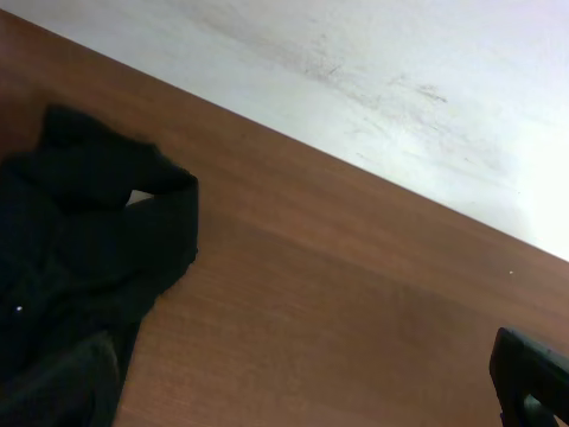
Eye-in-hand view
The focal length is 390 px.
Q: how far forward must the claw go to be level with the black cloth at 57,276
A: Approximately 7.9 in
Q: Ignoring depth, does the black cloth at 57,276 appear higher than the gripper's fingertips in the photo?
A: Yes
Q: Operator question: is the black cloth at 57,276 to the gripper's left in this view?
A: Yes
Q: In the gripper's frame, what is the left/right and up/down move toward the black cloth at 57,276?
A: 8.5 in left; 4.8 in down
